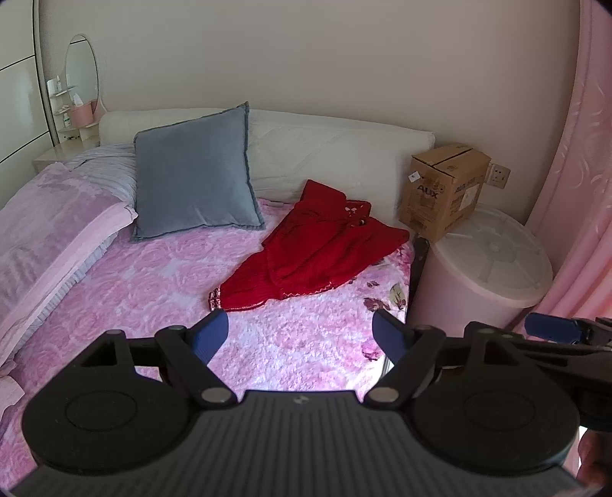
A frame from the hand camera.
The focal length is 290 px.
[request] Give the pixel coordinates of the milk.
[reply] I don't see the milk anywhere in the frame.
[request] Camera distance of the spot at (277,72) in inches?
[reply] About 34.6 inches
[request] How far is the red knitted garment at (318,249) from me, looking through this camera in inches?
[reply] About 28.8 inches
